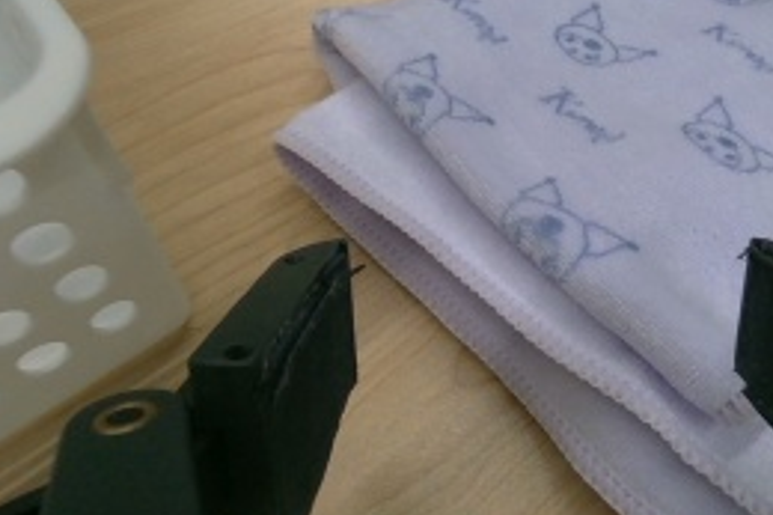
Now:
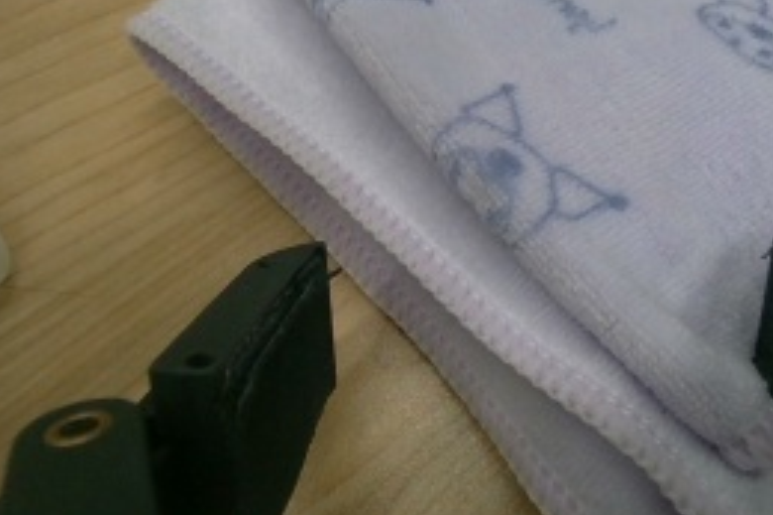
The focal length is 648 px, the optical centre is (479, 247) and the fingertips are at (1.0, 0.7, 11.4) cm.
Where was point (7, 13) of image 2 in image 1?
[167, 123]
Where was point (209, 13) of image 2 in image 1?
[330, 127]
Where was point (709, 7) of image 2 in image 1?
[690, 124]
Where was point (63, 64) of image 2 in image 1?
[211, 161]
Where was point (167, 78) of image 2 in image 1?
[297, 173]
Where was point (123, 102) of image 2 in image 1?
[257, 190]
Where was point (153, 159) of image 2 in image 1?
[282, 233]
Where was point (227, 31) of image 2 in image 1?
[344, 139]
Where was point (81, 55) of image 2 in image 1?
[223, 154]
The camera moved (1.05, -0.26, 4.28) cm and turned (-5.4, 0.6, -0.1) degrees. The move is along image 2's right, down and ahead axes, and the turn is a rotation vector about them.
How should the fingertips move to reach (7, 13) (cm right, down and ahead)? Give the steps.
Match in image 1: (167, 123)
Lens distortion: small
With the camera's turn undone = (167, 123) rotated by (5.4, -0.6, 0.1) degrees = (152, 57)
Shift in x = 152 − 7 = 145 px
Pixels from centre = 152 − 479 = -327 px
Depth = (focal length × move right − pixels from centre × move ahead) ÷ shift = (648 × 1.05 − (-327) × 4.28) ÷ 145 = (680.4 − (-1399.56)) ÷ 145 = 2079.96 ÷ 145 = 14.3 cm
Right of the camera = (x − centre x) × depth ÷ focal length = (7 − 479) × 14.3 ÷ 648 = -10.4 cm
Down from the camera = (y − centre y) × depth ÷ focal length = (13 − 247) × 14.3 ÷ 648 = -5.2 cm
From the fingertips = (right, down, depth) − fingertips = (-10.4, -5.2, 14.3) − (1.0, 0.7, 11.4) = (-11.4, -5.9, 2.9) cm
Would the fingertips close on that exact spot? no
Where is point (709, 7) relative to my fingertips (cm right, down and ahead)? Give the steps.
Match in image 1: (690, 124)
Lens distortion: small
With the camera's turn undone = (690, 124) rotated by (5.4, -0.6, 0.1) degrees = (687, 60)
Shift in y = 60 − 7 = 53 px
Pixels from centre = 60 − 247 = -187 px
Depth = (focal length × move down − pixels from centre × move ahead) ÷ shift = (648 × (-0.26) − (-187) × 4.28) ÷ 53 = (-168.48 − (-800.36)) ÷ 53 = 631.88 ÷ 53 = 11.9 cm
Right of the camera = (x − centre x) × depth ÷ focal length = (709 − 479) × 11.9 ÷ 648 = 4.2 cm
Down from the camera = (y − centre y) × depth ÷ focal length = (7 − 247) × 11.9 ÷ 648 = -4.4 cm
From the fingertips = (right, down, depth) − fingertips = (4.2, -4.4, 11.9) − (1.0, 0.7, 11.4) = (3.2, -5.1, 0.5) cm
Would the fingertips close on that exact spot? no
